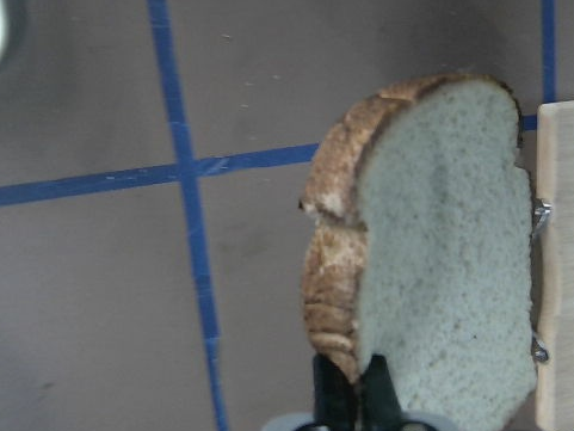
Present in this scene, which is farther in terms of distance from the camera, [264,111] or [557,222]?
[557,222]

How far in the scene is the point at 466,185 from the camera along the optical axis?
174 mm

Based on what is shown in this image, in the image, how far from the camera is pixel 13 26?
27.1 cm

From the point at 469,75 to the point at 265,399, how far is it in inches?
9.90

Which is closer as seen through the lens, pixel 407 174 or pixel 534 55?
pixel 407 174

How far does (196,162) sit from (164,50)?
6.2 cm

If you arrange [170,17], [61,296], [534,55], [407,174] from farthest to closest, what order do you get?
1. [534,55]
2. [61,296]
3. [170,17]
4. [407,174]

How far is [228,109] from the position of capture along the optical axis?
30.4cm

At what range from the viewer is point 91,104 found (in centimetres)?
28.8

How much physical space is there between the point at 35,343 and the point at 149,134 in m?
0.13

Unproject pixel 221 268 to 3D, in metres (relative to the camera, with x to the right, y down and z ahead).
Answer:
(-0.038, 0.030, 0.325)

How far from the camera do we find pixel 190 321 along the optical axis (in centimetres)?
32.8

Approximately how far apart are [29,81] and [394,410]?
0.24 metres

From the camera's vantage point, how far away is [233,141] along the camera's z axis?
0.31 meters

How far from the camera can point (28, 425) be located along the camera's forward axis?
0.32 m

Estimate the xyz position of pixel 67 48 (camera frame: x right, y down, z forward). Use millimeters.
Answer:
(-110, -84, 279)

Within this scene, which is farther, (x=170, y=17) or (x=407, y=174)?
(x=170, y=17)

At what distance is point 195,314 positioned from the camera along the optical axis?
0.33 meters

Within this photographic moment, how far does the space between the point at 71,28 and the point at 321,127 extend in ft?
0.46

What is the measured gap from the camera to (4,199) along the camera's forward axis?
0.950 feet

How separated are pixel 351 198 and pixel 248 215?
0.19 m

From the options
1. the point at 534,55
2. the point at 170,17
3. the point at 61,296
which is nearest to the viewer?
the point at 170,17

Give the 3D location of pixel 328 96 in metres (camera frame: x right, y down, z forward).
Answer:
(0.024, -0.069, 0.316)
